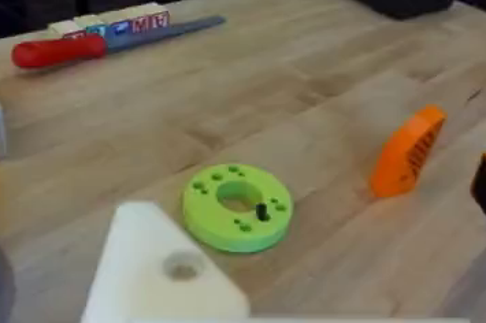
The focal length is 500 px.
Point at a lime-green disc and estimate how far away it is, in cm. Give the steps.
Pixel: (237, 197)
Edges: (184, 199), (291, 217)
Size in the image = √((291 − 184)² + (217 − 199)²) = 109 px
Physical size ≈ 8.5 cm
Depth = focal length × physical size / size in the image = 500 × 8.5 / 109 = 39.0 cm
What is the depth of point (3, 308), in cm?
31.6
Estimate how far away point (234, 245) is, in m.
0.367
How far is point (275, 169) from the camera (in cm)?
46.8
